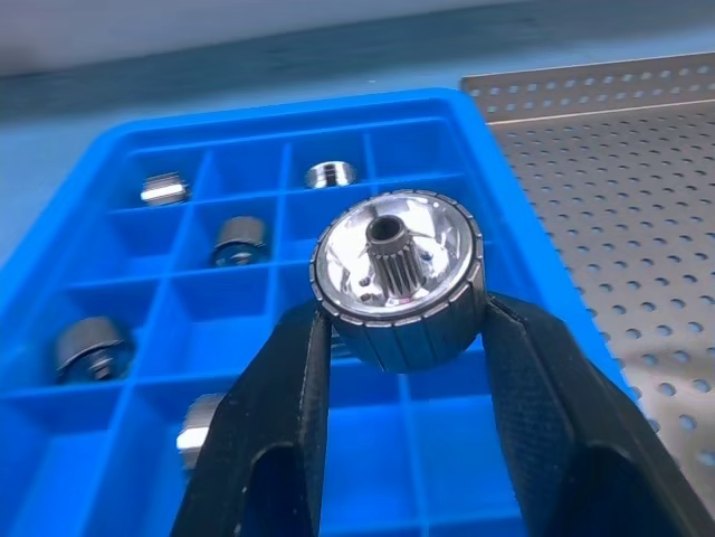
the point at 152,289 → the metal roller at 397,293 length (inches):
6
camera range to the metal roller at 397,293 (inches):
3
the point at 137,401 camera depth (inches):
6
depth reading for the point at 67,348 (inches):
7
